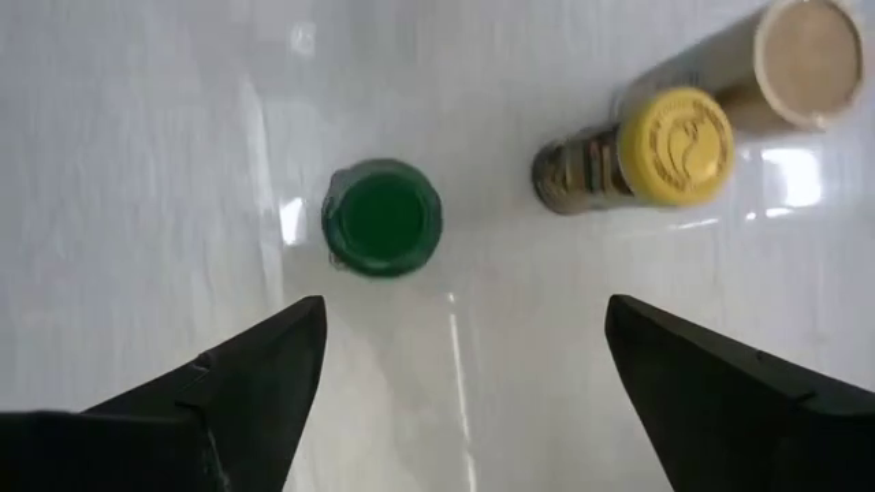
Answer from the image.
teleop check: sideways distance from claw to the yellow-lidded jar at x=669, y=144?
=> right 8.3 cm
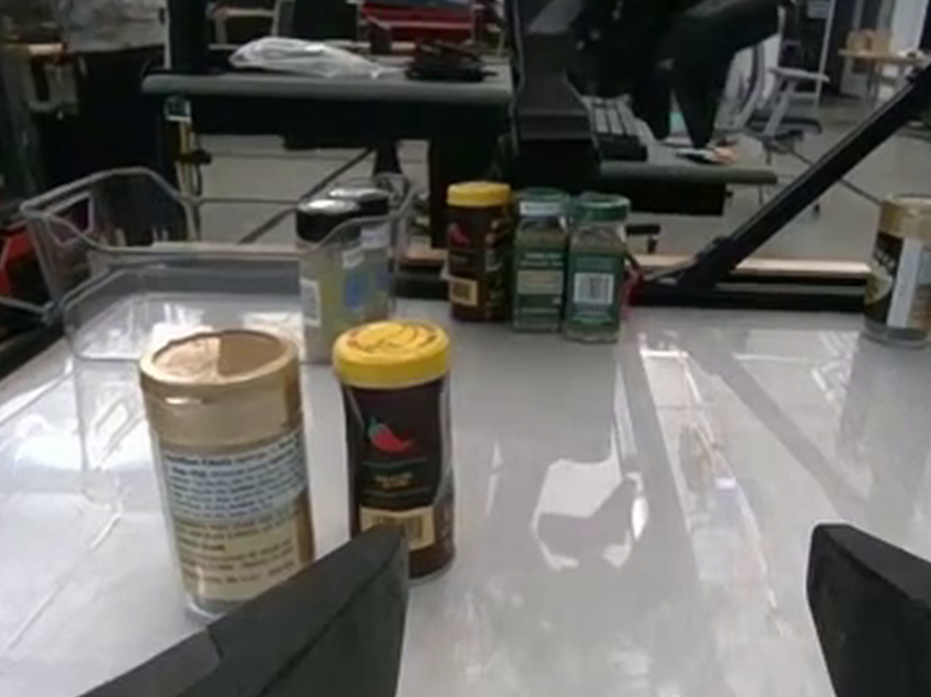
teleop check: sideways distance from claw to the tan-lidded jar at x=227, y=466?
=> left 12.6 cm
